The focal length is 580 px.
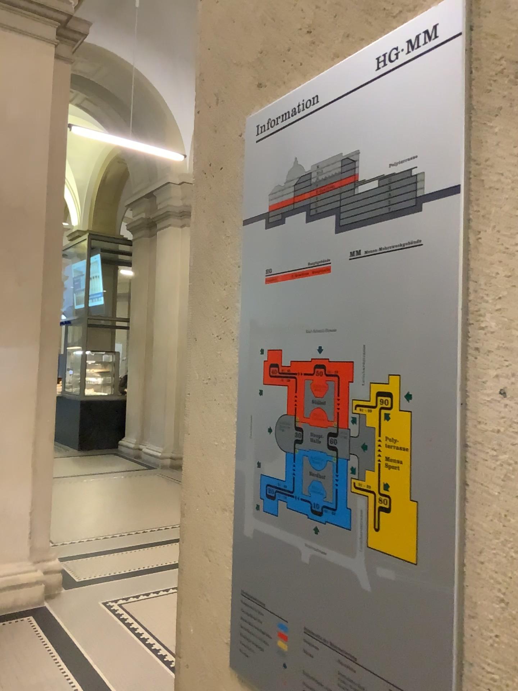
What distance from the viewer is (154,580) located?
14.1 feet

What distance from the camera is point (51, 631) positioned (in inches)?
137

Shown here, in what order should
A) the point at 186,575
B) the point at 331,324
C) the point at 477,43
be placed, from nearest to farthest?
the point at 477,43 → the point at 331,324 → the point at 186,575

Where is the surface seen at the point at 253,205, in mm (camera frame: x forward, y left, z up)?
(941, 7, 217)

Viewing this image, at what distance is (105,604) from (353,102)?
12.9 feet

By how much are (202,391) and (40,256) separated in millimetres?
3331

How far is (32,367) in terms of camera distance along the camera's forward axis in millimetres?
3967

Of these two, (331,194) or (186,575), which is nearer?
(331,194)

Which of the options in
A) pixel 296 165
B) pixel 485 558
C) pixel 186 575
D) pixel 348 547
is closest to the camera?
pixel 485 558

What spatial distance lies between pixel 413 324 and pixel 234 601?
1.83 ft

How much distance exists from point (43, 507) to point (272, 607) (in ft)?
12.1

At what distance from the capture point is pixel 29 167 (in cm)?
400

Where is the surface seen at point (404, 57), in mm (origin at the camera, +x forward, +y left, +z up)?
(689, -176, 336)

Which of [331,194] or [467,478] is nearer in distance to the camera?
[467,478]

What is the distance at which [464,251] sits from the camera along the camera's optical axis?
62cm

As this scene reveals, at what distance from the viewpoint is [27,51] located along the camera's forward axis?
403 centimetres

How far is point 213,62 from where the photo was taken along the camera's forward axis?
42.9 inches

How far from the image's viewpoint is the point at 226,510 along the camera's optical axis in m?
0.97

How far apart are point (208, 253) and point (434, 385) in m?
0.57

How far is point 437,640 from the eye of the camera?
0.61 m

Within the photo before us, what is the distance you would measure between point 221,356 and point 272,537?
12.6 inches

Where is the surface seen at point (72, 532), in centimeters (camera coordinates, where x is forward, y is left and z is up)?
(478, 154, -161)

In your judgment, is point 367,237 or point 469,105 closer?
point 469,105
